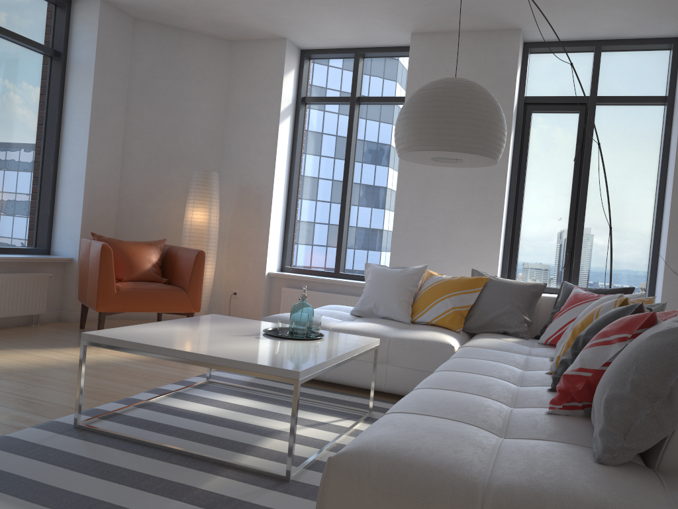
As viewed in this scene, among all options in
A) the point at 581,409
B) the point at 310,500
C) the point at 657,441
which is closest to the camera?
the point at 657,441

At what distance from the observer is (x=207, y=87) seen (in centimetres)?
615

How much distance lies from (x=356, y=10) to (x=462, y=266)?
2444 mm

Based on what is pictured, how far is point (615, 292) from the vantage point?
3.84 meters

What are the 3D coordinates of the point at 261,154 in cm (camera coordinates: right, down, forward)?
(-80, -104, 608)

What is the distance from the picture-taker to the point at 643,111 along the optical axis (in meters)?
5.26

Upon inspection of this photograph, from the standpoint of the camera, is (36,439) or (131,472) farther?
(36,439)

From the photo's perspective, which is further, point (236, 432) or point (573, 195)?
point (573, 195)

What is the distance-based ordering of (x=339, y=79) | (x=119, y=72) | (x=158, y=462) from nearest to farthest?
(x=158, y=462) → (x=119, y=72) → (x=339, y=79)

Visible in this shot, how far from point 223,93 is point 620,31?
384 centimetres

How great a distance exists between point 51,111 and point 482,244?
418 centimetres

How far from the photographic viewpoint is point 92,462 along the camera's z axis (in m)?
2.30

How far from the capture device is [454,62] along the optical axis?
5.39m

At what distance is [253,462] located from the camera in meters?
2.45

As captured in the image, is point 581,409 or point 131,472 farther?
point 131,472

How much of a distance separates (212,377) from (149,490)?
174cm

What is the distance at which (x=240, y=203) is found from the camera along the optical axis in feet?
20.2

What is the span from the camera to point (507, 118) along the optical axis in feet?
17.1

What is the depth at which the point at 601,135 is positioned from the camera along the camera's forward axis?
212 inches

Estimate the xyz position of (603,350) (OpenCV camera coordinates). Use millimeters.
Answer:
(900, 328, 1997)

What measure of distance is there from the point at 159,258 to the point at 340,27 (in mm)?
2739

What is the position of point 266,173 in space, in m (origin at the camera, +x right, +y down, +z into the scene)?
(-0.75, -0.84, 6.05)

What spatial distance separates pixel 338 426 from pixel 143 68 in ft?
14.5
